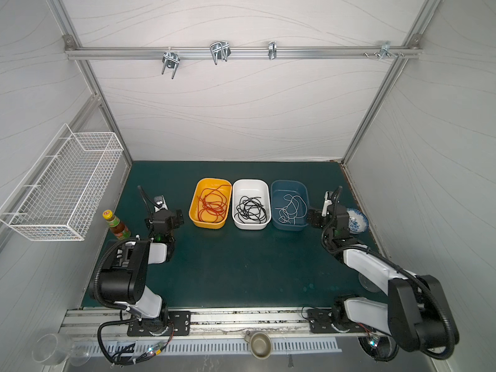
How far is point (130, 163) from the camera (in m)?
1.24
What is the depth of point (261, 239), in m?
0.95
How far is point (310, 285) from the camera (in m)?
0.83
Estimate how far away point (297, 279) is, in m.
0.85
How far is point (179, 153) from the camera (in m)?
1.22
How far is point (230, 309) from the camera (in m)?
0.78
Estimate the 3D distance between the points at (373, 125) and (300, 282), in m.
0.79
